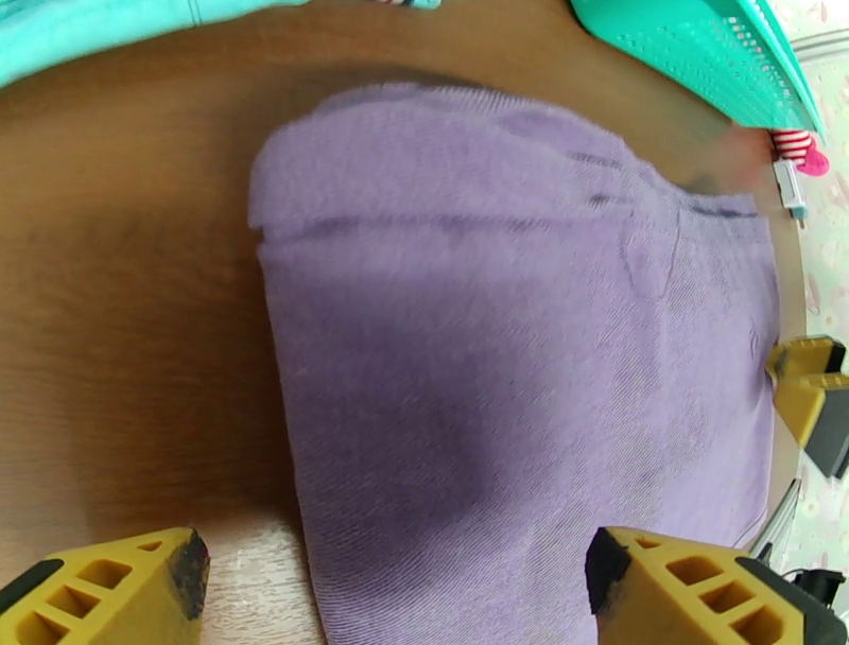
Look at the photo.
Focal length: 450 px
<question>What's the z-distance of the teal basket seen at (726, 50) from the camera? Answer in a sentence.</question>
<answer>The distance between the lens and the teal basket is 0.145m.</answer>
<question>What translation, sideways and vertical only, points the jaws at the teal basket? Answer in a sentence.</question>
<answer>To center the teal basket on the tool axis, the gripper moves 0.169m right and 0.152m up.</answer>
